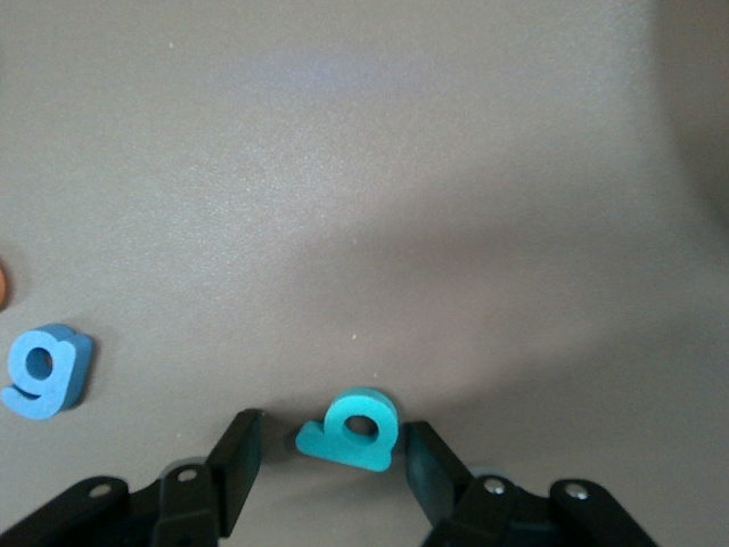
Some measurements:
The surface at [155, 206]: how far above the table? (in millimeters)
~0 mm.
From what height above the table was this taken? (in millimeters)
~142 mm.
